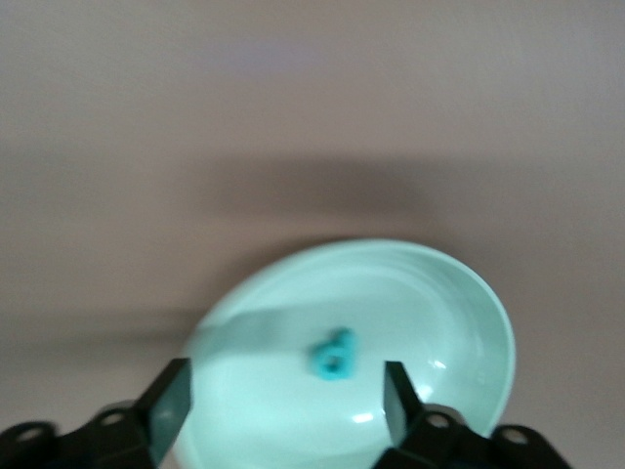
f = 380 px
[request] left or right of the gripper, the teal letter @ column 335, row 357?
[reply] Right
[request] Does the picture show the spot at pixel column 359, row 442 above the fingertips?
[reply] No
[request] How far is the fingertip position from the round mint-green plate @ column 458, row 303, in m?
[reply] 0.114m
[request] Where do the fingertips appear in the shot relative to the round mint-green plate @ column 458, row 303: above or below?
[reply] Below
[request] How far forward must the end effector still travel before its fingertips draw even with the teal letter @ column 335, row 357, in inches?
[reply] 2.2in
